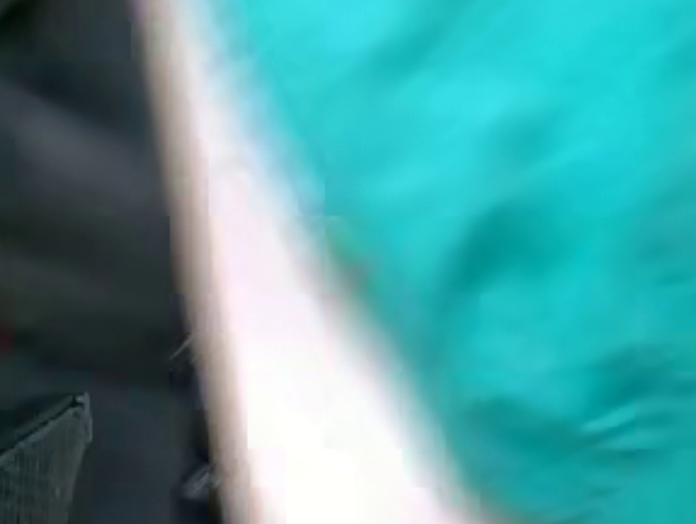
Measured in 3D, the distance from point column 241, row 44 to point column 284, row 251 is 4 centimetres.
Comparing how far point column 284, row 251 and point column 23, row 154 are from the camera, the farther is point column 23, row 154.
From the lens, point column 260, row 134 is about 19 centimetres away.
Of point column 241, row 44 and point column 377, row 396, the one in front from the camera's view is point column 377, row 396.
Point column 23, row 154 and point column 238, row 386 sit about 26 centimetres from each other.
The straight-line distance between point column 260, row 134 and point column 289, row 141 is 1 centimetre.
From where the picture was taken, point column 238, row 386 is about 17 centimetres away.
